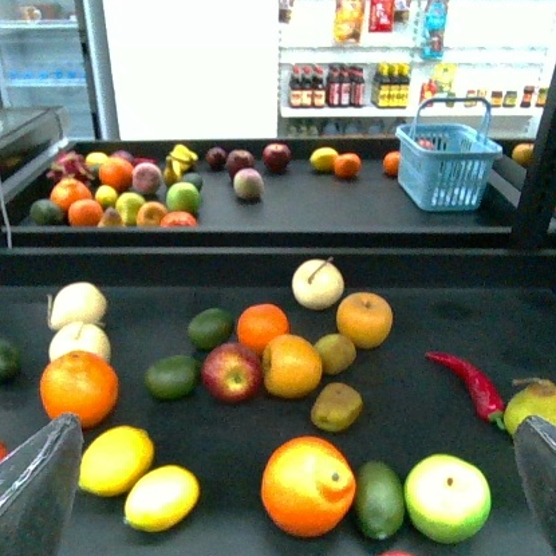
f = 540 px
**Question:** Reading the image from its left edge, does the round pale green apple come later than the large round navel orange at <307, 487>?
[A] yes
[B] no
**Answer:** A

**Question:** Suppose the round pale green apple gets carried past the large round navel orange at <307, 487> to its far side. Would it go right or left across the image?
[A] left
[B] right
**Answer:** A

